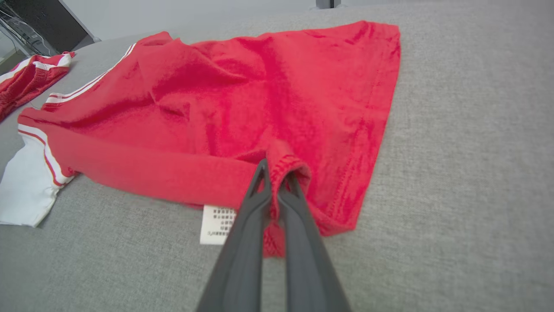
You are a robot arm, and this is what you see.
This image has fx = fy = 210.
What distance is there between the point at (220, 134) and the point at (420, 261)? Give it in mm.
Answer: roughly 167 millimetres
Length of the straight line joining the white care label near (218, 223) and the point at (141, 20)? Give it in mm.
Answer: roughly 926 millimetres
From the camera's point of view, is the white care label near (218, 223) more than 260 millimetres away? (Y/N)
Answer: N
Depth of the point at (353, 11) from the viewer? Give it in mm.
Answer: roughly 277 millimetres
